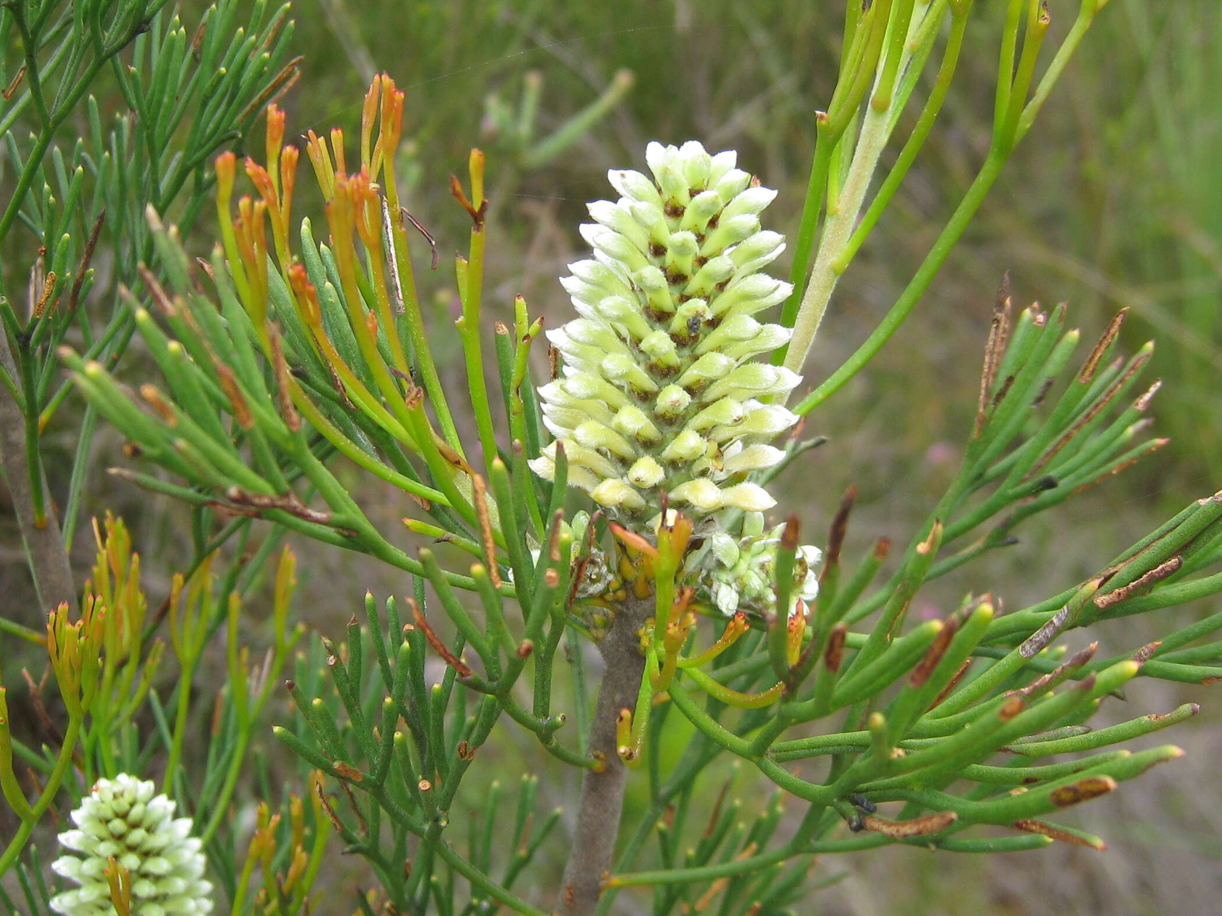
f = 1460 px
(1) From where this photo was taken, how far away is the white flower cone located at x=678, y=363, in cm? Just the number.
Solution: 12.9
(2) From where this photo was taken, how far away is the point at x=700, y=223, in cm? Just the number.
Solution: 12.8
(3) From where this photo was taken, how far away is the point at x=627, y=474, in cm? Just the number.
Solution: 13.0
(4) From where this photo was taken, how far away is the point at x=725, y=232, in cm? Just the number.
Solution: 12.8
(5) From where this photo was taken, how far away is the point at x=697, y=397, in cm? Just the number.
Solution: 13.1
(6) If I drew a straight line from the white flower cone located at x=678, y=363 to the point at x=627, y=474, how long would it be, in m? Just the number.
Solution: 0.011
